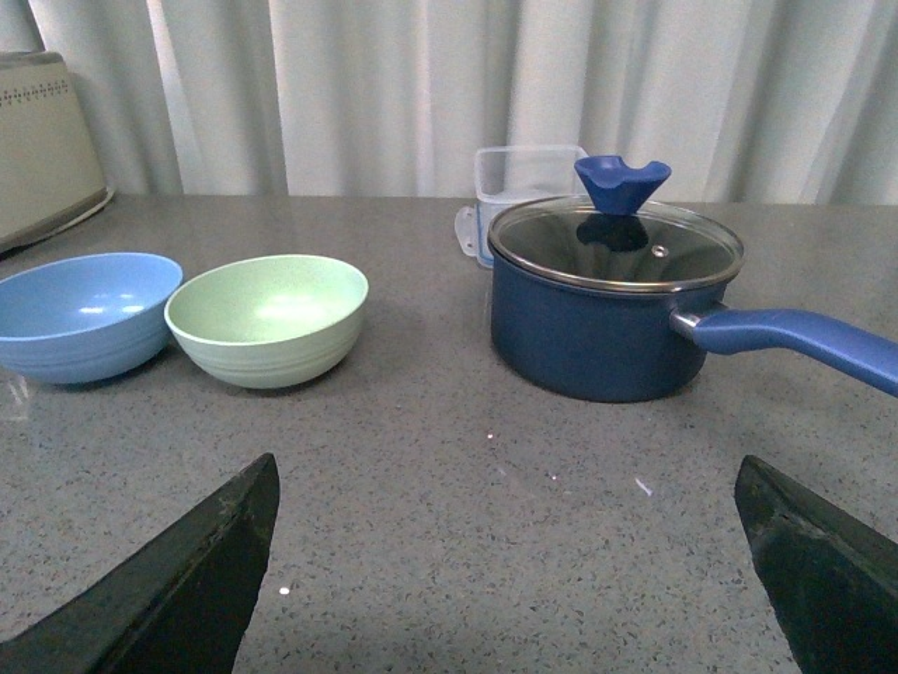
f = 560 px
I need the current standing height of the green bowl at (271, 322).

5.6 cm

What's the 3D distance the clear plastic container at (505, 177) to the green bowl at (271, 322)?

40.5 cm

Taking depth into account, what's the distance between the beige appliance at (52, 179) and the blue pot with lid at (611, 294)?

63.2 cm

